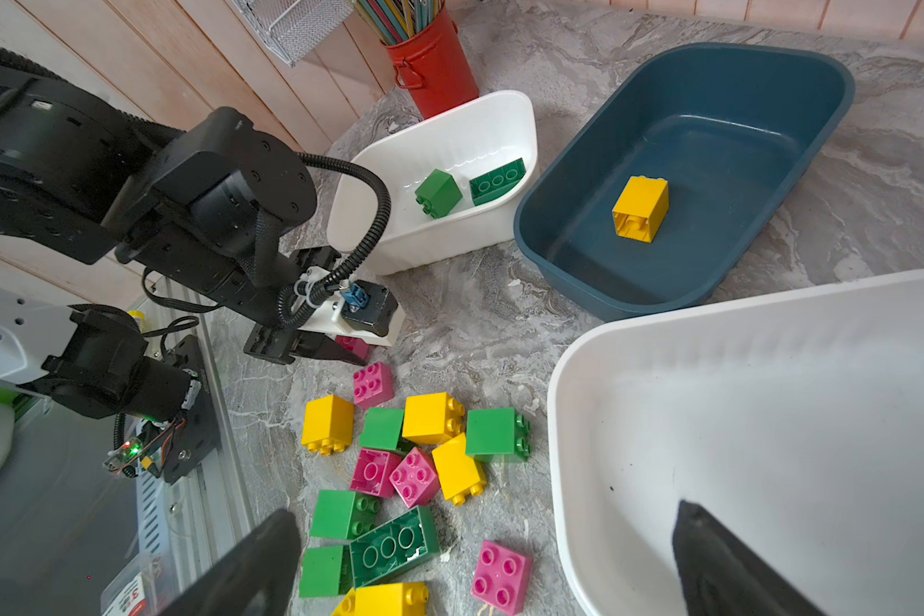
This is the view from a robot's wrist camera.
(1) If the gripper shifted slightly left, as seen from its camera, would its distance to the yellow brick near <641, 207> become larger or smaller?
Solution: larger
(2) If you had to nudge the yellow brick near <641, 207> out of the gripper's reach, which direction, right or left, in the camera frame would you nudge it?
Solution: right
(3) If the camera image were accidentally flipped horizontally once, which side of the gripper would the green lego near <402, 541> be on, right or left?
Solution: right
(4) From the camera's perspective, should a hand pushing the green lego near <402, 541> sideways away from the gripper start on its left or right side?
Solution: right
